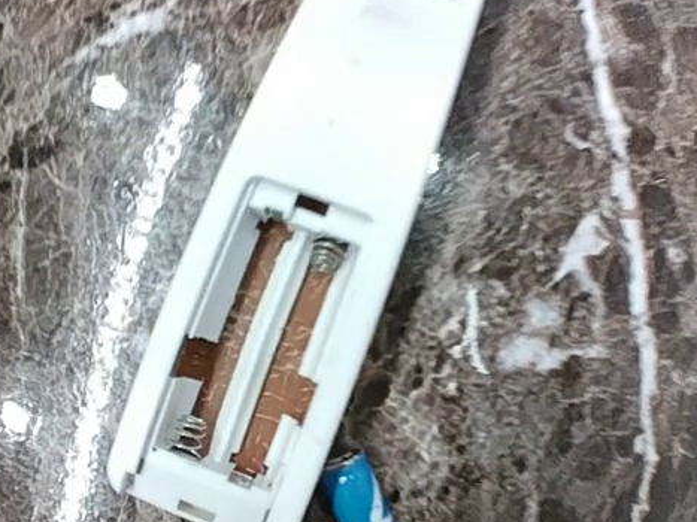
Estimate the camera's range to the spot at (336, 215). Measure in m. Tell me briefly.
About 0.088 meters.
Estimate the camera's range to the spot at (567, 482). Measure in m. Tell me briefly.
About 0.102 meters.
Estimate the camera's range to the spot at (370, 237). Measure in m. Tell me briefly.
About 0.088 meters.
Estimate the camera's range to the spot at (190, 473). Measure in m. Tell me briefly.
About 0.081 meters.
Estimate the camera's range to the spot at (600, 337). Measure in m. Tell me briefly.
About 0.109 meters.
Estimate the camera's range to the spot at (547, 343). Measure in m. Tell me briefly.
About 0.107 meters.
